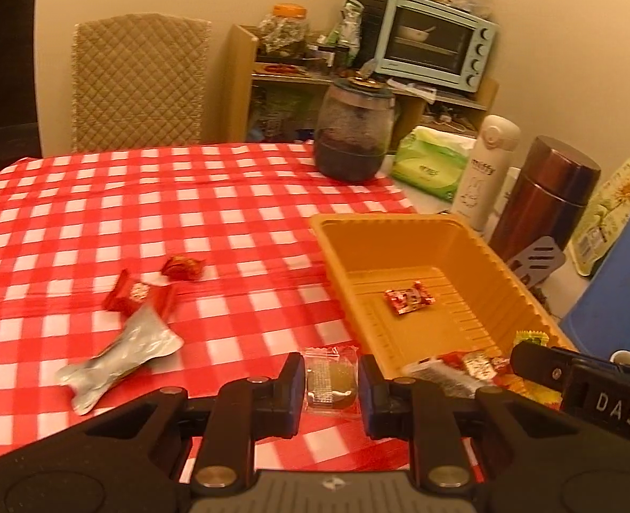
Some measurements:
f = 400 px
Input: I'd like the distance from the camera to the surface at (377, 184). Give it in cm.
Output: 67.2 centimeters.
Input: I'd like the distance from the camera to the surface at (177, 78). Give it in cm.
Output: 108.6 centimeters.
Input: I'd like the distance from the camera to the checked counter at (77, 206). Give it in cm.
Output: 48.0 centimeters.
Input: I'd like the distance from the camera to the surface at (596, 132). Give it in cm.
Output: 90.7 centimeters.
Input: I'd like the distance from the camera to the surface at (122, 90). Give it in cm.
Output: 103.3 centimeters.
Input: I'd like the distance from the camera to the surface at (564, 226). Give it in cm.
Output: 47.1 centimeters.
